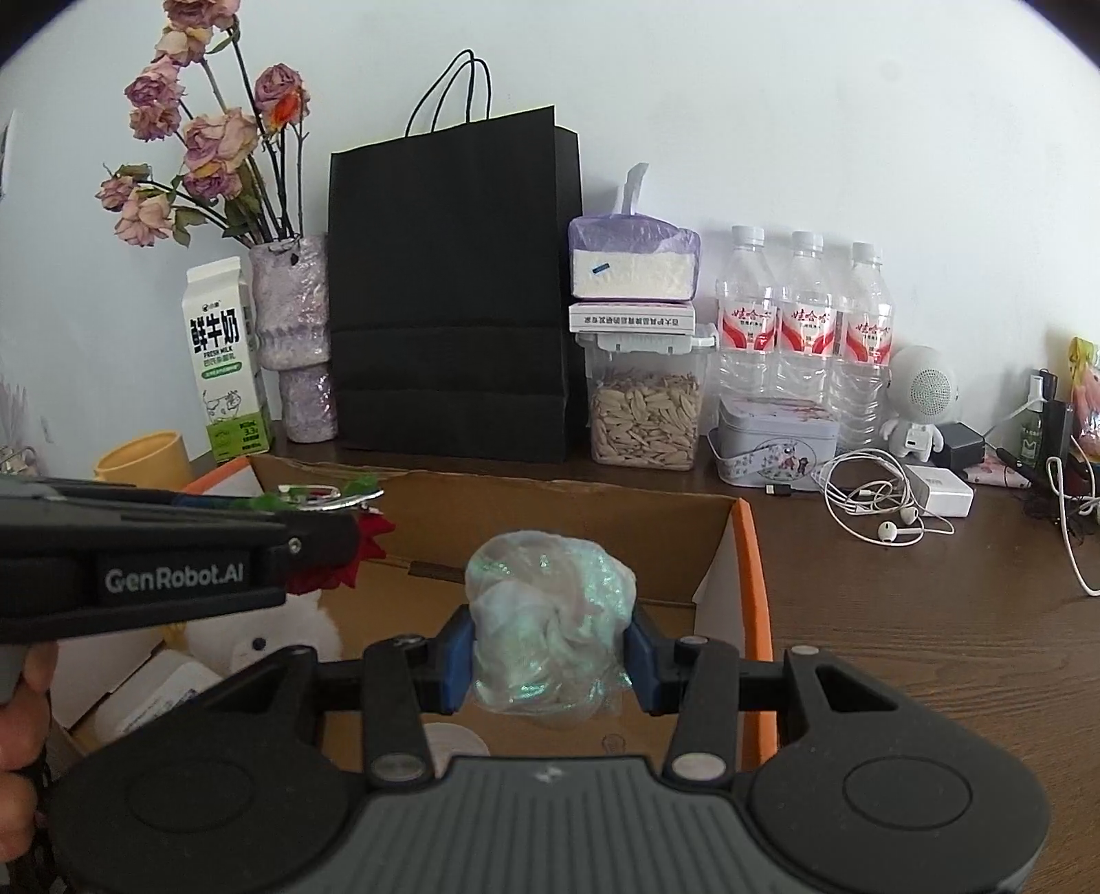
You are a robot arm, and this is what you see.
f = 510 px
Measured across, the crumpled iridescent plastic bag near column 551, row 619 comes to 3.9cm.
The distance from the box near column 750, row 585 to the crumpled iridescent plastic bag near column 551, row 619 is 9.3cm.
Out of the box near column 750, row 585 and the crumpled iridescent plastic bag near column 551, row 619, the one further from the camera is the box.
